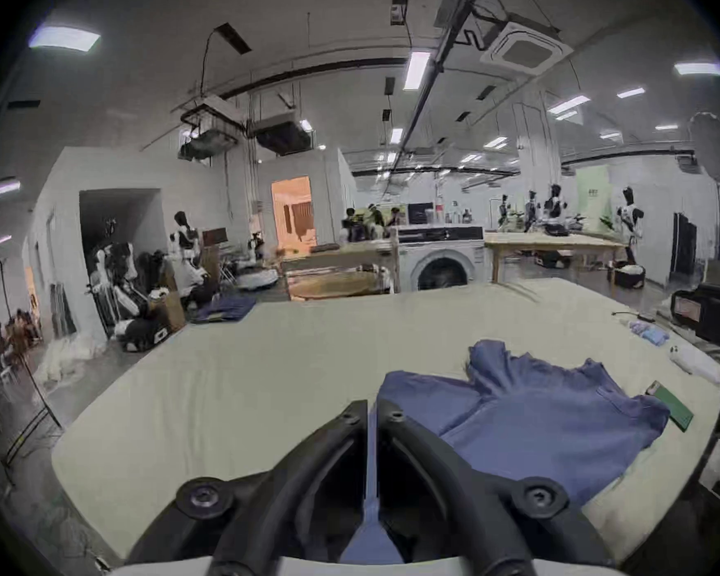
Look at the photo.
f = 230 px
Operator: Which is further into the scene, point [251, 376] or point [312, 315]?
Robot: Point [312, 315].
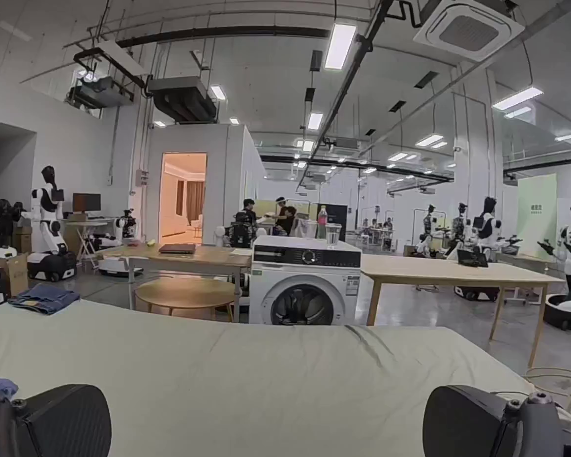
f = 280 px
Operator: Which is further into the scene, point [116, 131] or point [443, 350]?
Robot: Point [116, 131].
